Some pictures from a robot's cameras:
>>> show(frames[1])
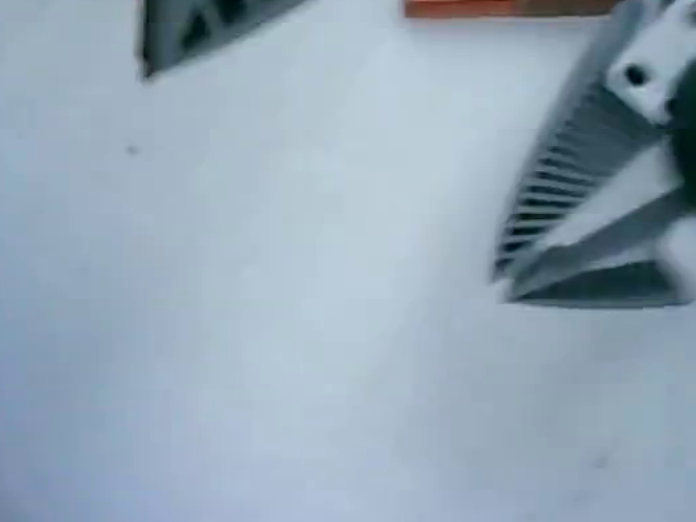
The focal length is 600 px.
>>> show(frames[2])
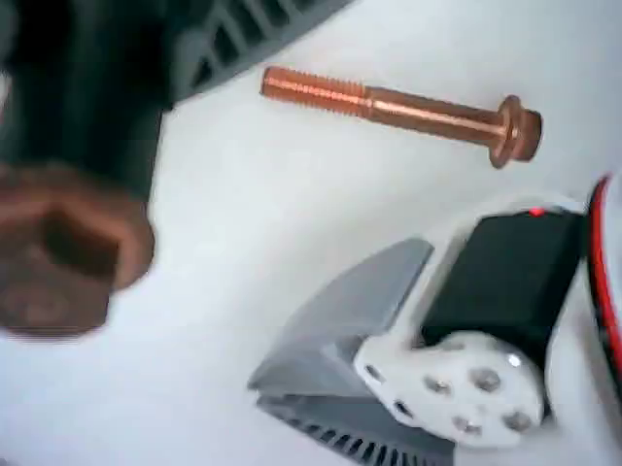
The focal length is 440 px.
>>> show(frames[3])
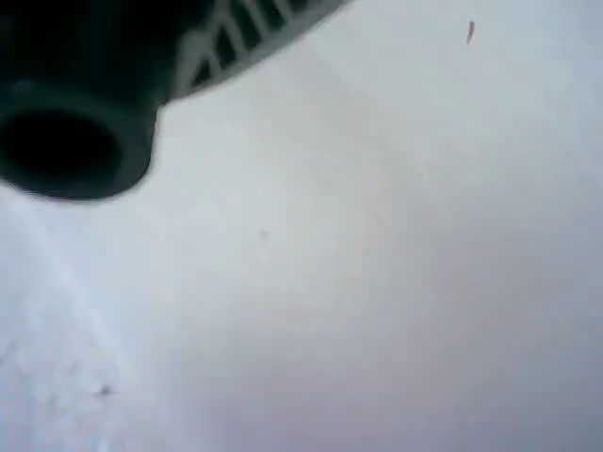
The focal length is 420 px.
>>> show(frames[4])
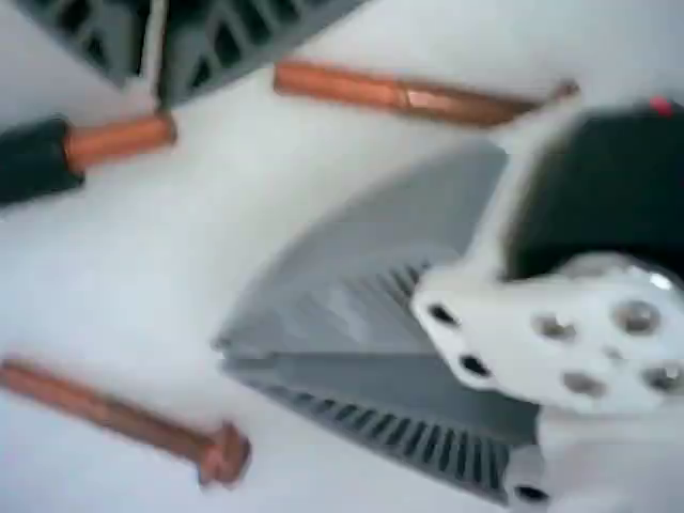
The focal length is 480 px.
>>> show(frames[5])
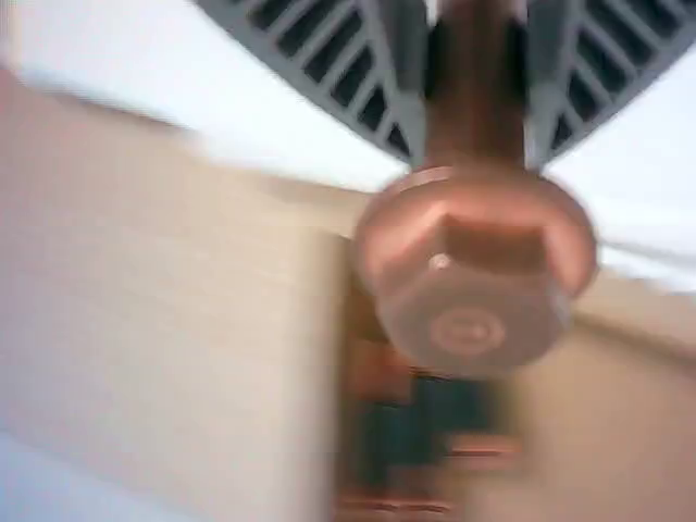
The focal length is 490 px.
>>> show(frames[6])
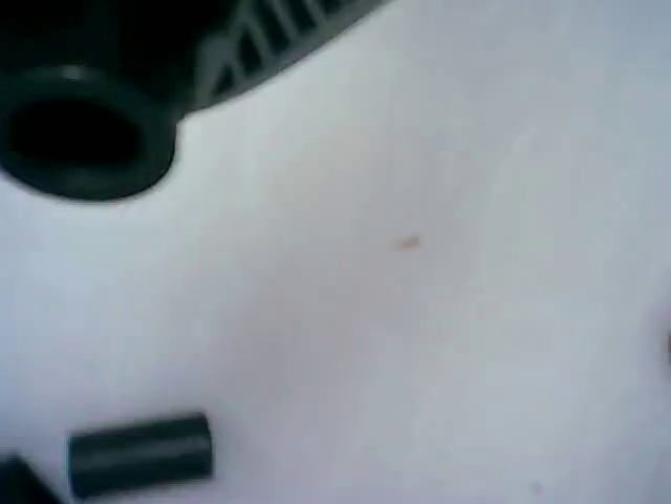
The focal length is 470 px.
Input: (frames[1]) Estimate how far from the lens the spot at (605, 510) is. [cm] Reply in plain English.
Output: I'd say 28.4 cm.
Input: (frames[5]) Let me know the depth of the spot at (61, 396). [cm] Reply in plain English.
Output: Roughly 28.9 cm.
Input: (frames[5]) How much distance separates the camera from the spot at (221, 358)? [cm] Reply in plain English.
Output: Somewhere near 32.5 cm.
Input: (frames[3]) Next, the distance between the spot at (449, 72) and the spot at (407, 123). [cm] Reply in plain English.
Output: Approximately 2.7 cm.
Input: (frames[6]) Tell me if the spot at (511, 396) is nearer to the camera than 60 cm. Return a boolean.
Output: true
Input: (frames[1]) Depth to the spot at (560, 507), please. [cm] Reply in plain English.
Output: 28.5 cm.
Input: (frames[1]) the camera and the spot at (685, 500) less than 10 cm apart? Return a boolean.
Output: false
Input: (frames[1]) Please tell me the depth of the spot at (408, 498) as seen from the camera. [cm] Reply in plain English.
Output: 28.8 cm from the camera.
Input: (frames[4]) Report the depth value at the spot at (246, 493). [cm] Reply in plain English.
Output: Maybe 21.1 cm.
